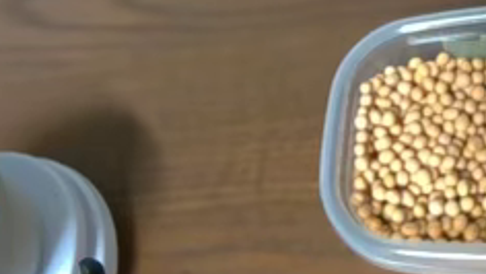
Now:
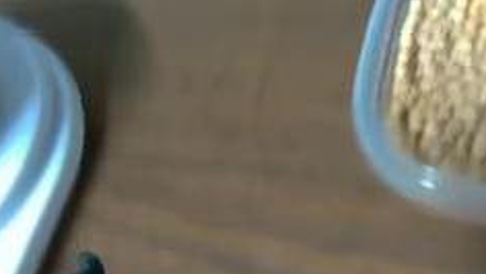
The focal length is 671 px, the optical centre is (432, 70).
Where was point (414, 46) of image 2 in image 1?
[369, 125]
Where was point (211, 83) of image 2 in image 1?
[215, 175]
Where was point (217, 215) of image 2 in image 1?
out of view
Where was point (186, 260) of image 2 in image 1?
out of view
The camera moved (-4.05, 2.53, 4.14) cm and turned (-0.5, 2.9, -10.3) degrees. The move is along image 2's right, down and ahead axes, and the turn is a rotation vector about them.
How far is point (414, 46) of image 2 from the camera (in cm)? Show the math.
Match in image 1: (369, 125)
Lens distortion: small
Without the rotation = (369, 125) rotated by (0.5, -2.9, 10.3) degrees = (326, 104)
Shift in x = 326 - 414 = -88 px
Pixels from centre = 326 - 432 = -106 px
Depth = (focal length * move right - pixels from centre * move ahead) / shift = (671 * (-4.05) - (-106) * 4.14) / (-88) = (-2717.55 - (-438.84)) / (-88) = -2278.71 / (-88) = 25.9 cm
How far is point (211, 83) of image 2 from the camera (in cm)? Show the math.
Match in image 1: (215, 175)
Lens distortion: small
Without the rotation = (215, 175) rotated by (0.5, -2.9, 10.3) degrees = (162, 127)
Shift in x = 162 - 211 = -49 px
Pixels from centre = 162 - 432 = -270 px
Depth = (focal length * move right - pixels from centre * move ahead) / shift = (671 * (-4.05) - (-270) * 4.14) / (-49) = (-2717.55 - (-1117.8)) / (-49) = -1599.75 / (-49) = 32.6 cm
